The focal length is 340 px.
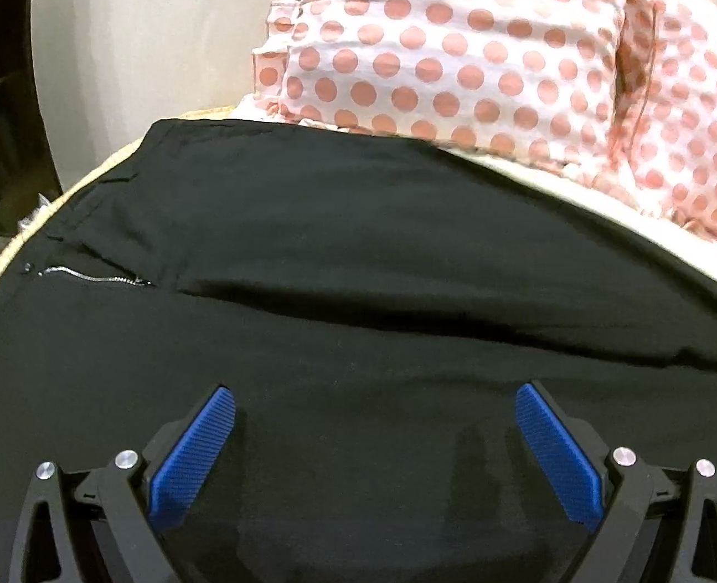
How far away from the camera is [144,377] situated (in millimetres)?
131

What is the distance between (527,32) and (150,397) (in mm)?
453

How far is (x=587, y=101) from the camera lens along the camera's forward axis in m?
0.290

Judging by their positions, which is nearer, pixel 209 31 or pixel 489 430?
pixel 489 430

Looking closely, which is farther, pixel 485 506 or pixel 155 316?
pixel 155 316

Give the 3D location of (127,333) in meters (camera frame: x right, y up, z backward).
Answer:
(-0.120, -0.022, -0.147)

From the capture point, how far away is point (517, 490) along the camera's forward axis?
0.107 meters

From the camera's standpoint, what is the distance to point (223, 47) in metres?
0.425

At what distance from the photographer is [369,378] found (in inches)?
5.55

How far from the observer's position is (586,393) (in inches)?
5.40

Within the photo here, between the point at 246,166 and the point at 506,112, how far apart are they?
0.904 ft

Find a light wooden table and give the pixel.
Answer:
(1,268)

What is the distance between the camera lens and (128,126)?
53.0 cm

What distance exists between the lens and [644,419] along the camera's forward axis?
12.3 cm

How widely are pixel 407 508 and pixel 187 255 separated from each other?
17.2 centimetres

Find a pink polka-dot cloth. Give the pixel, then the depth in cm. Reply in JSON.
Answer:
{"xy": [489, 41], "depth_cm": 27.6}

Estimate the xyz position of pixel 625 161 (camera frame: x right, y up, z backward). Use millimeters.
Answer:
(346, 172, -320)

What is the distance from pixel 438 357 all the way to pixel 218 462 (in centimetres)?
10.4

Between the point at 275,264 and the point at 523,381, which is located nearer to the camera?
the point at 523,381
